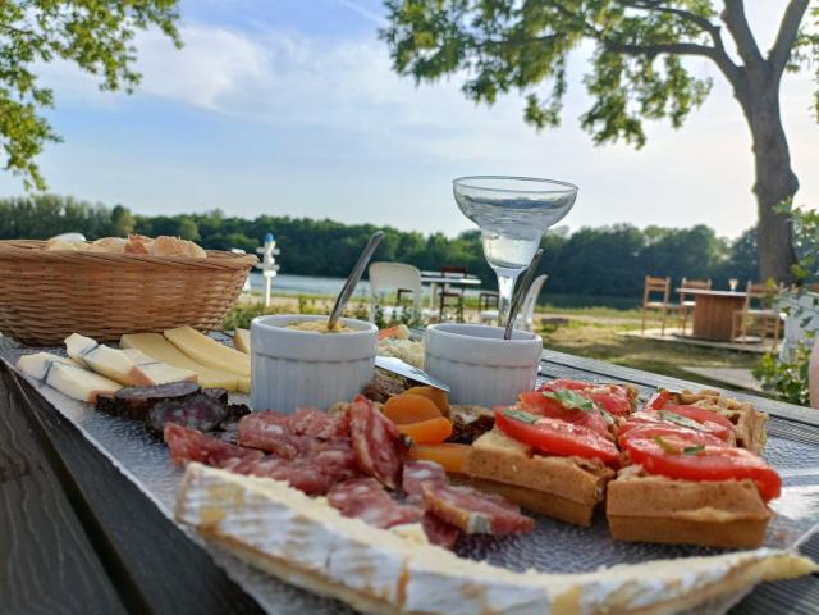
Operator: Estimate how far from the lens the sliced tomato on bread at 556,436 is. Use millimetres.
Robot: It's about 402 mm away.
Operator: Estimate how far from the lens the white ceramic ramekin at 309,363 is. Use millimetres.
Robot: It's about 499 mm away.
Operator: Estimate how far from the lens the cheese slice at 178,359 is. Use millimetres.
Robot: It's about 628 mm away.
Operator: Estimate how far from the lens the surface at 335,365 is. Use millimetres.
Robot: It's about 504 mm away.
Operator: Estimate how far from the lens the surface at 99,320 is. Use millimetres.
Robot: It's about 694 mm away.
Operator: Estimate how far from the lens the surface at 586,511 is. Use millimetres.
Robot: It's about 375 mm away.
